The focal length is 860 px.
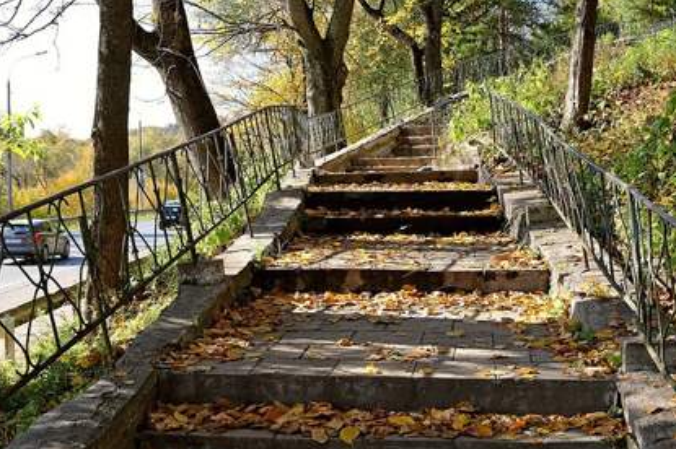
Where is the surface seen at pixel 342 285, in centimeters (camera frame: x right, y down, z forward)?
(4, 47, 656)

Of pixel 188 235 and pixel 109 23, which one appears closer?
pixel 188 235

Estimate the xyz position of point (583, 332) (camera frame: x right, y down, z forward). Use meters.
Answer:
(1.42, 0.63, 4.90)

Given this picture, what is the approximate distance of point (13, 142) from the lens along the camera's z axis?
10.8m

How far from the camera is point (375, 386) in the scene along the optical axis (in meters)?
4.38

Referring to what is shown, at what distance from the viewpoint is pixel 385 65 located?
35639mm

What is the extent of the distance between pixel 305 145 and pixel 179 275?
5992mm

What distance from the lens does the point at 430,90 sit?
79.3ft

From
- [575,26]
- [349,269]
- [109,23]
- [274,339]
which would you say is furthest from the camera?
[575,26]

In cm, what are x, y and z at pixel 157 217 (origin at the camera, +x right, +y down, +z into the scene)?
(-127, -5, 609)

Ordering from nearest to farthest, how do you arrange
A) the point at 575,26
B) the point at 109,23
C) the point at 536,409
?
1. the point at 536,409
2. the point at 109,23
3. the point at 575,26

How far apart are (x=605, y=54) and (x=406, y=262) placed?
9.76 meters

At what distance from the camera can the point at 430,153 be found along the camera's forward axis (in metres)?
14.0

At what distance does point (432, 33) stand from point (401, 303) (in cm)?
1914

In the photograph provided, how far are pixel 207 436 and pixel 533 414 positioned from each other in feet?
5.27

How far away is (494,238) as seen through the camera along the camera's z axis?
25.8 feet

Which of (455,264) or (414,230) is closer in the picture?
(455,264)

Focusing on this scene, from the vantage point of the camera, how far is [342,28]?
14.9 metres

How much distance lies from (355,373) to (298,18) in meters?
10.4

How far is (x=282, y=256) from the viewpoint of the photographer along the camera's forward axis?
24.0 ft

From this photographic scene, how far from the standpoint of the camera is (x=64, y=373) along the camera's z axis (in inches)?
218

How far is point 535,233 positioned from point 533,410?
2985 millimetres

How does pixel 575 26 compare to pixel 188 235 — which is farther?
pixel 575 26
